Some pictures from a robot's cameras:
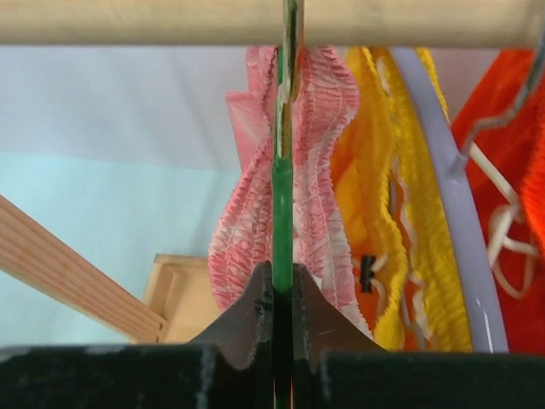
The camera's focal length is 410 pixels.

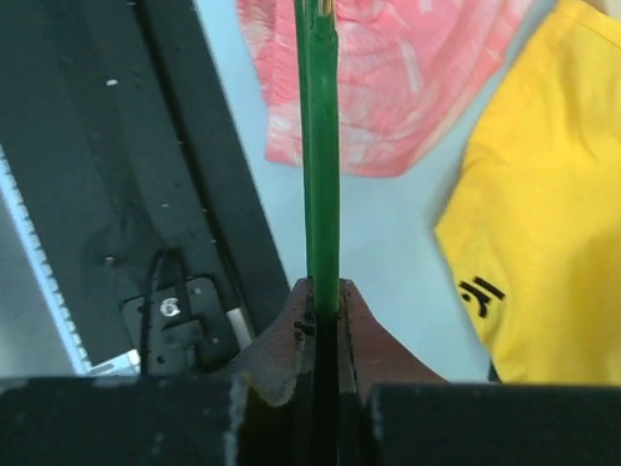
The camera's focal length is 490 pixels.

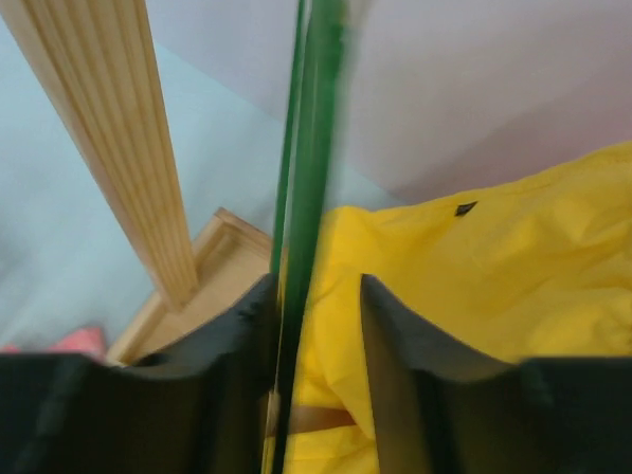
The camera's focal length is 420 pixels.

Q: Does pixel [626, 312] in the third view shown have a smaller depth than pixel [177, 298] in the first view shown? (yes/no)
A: Yes
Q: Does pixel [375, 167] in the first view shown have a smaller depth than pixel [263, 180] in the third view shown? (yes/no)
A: Yes
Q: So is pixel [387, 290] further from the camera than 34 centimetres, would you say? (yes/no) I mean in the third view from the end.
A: No
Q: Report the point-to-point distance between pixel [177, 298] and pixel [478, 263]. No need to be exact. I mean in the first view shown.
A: 58 centimetres
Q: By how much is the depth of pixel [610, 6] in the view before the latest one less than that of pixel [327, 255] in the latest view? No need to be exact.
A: 23 centimetres
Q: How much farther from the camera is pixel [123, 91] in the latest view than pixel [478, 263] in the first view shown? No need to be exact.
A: 3 centimetres
